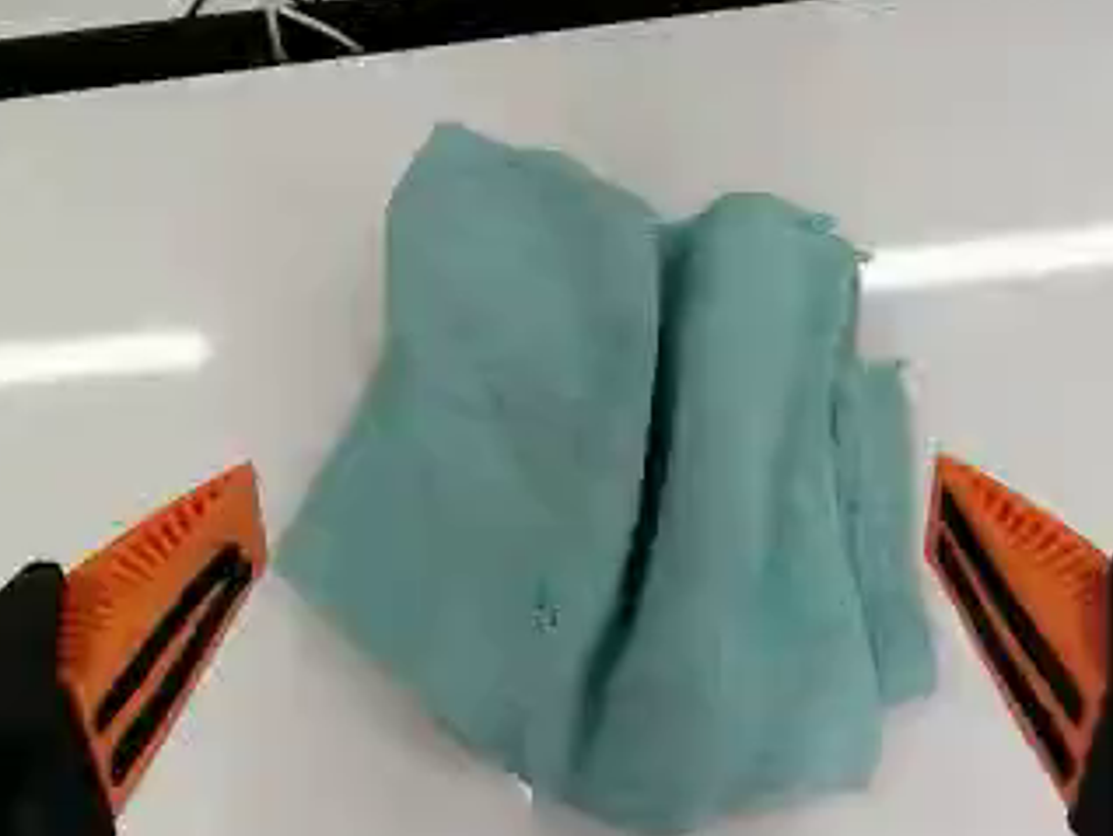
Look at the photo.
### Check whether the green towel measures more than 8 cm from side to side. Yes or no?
Yes.

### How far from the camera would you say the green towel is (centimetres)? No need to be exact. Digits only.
27

